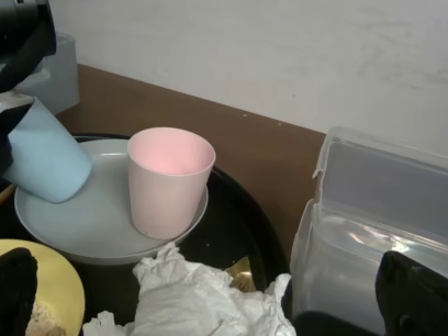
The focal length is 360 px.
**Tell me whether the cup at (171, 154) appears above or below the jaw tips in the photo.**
Above.

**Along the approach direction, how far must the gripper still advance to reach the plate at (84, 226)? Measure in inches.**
7.7

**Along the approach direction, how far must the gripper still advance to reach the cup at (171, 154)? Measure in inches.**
9.1

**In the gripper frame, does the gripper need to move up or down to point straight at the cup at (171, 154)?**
down

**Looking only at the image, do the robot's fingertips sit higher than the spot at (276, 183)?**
Nope.

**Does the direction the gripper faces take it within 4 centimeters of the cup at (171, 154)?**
Nope.

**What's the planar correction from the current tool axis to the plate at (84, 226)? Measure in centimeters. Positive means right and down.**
[-11.5, 14.4]

